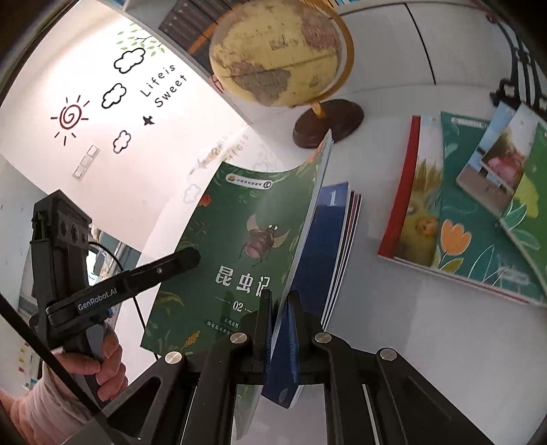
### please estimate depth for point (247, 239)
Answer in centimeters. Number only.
20.4

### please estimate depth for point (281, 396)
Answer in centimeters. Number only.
14.6

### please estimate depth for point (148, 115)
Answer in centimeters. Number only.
113.4

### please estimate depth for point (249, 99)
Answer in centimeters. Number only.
24.3

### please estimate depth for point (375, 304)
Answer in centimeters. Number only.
16.5

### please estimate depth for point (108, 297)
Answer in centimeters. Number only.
10.4

